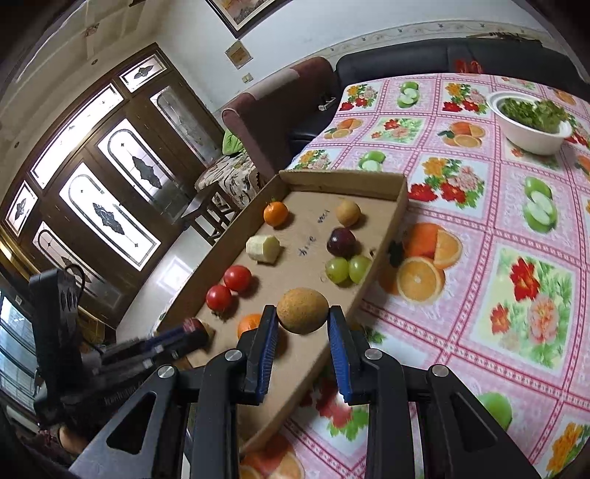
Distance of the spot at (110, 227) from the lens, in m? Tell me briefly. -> The spot at (110, 227) is at a depth of 2.08m.
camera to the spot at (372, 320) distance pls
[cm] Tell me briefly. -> From the lens, the spot at (372, 320) is about 18cm away.
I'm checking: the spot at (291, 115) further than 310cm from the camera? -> no
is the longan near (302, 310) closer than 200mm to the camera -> yes
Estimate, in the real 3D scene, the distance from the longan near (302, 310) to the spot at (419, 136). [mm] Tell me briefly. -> The distance separating the longan near (302, 310) and the spot at (419, 136) is roughly 340mm.
